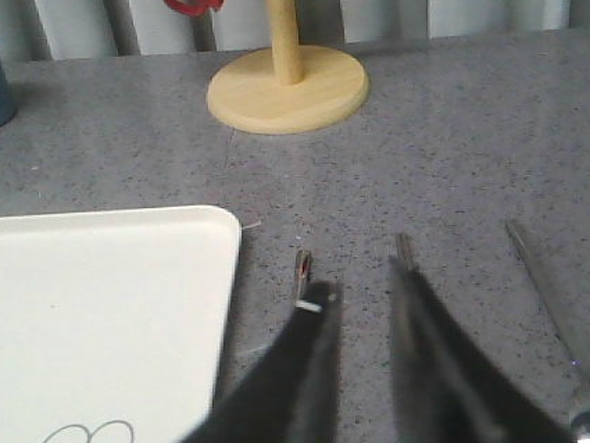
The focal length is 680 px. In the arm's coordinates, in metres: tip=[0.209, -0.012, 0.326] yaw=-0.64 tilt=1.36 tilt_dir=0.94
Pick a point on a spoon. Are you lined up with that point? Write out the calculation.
Spoon: pixel (544, 290)
Where the gripper would land if lowered vertically: below the picture
Offset right in the picture: about 0.089 m
Offset up in the picture: about 0.218 m
Picture right, in the arm's axes = (cos(yaw), sin(yaw)) = (cos(-0.64), sin(-0.64)) = (0.802, -0.597)
Picture up, in the arm's axes = (-sin(yaw), cos(yaw)) = (0.597, 0.802)
Move = offset right * picture right + offset up * picture up = 0.089 * (0.802, -0.597) + 0.218 * (0.597, 0.802) = (0.202, 0.122) m
Goal = tip + move = (0.209, -0.012) + (0.202, 0.122) = (0.411, 0.110) m
Distance to move = sqrt(0.202^2 + 0.122^2) = 0.236 m
Lined up (within 0.02 m)? 0.236 >= 0.02, so no
